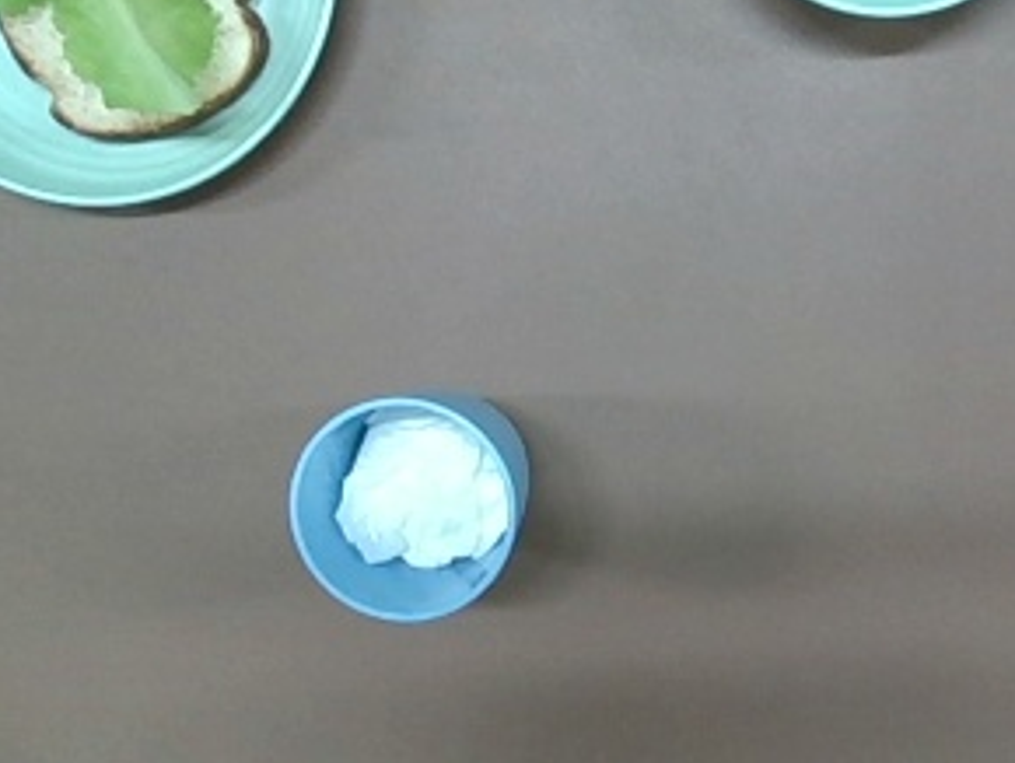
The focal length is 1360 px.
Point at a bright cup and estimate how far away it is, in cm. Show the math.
Pixel: (397, 593)
Endpoints: (407, 397), (407, 621)
Span in pixels = 621 − 397 = 224 px
True span ≈ 8.2 cm
Depth = focal length × true span / span in pixels = 1360 × 8.2 / 224 = 49.8 cm
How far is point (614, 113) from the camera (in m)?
0.55
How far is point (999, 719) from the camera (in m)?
0.57
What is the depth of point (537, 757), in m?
0.58
